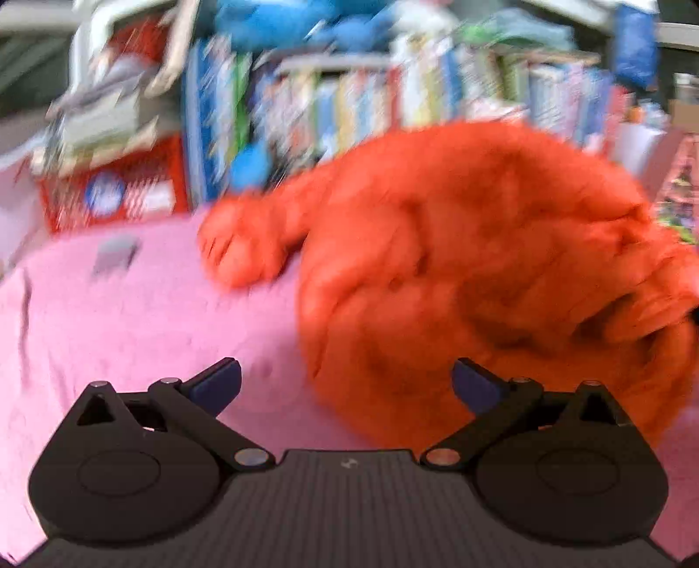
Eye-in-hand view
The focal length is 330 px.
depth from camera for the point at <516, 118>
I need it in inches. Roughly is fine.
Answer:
Close to 18 inches.
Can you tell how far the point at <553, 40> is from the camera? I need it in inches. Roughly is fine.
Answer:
It's 17 inches away.
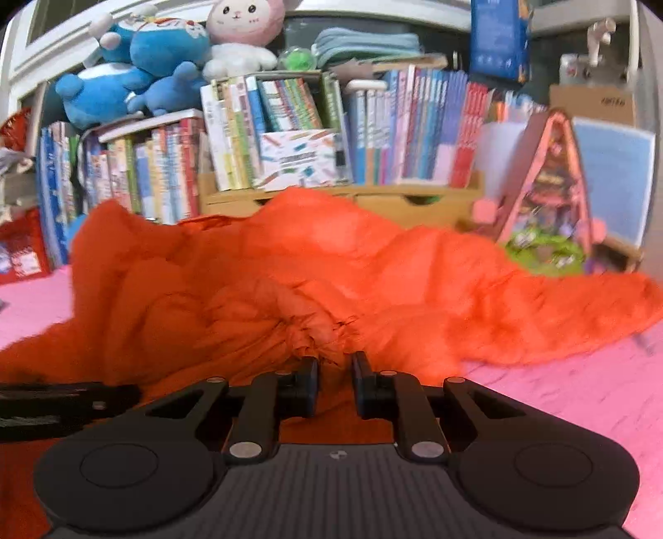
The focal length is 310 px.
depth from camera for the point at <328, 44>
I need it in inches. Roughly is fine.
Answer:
Close to 18 inches.
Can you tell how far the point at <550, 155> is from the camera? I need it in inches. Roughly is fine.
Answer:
It's 12 inches away.
